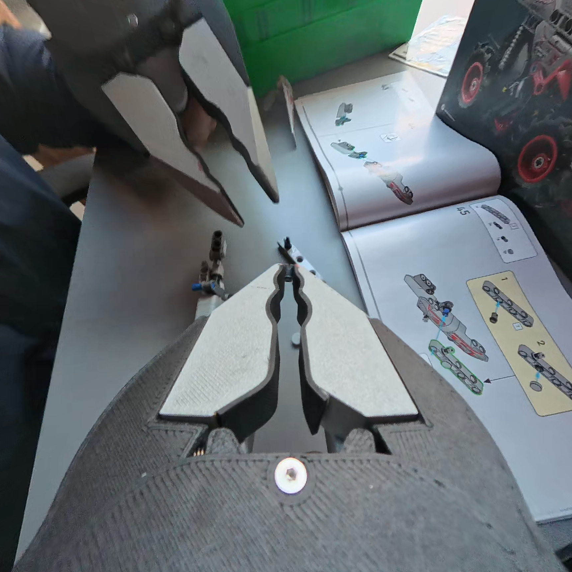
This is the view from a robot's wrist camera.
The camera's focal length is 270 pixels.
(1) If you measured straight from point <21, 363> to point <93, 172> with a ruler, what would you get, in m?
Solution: My estimate is 0.208 m.
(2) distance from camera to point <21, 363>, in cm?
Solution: I'd say 23.1 cm.
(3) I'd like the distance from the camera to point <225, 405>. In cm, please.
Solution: It's 6.5 cm away.
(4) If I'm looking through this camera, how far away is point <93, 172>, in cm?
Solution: Close to 30.6 cm.
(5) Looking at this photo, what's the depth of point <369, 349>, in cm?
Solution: Its depth is about 8.2 cm.
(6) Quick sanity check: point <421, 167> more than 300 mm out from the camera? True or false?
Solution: False.
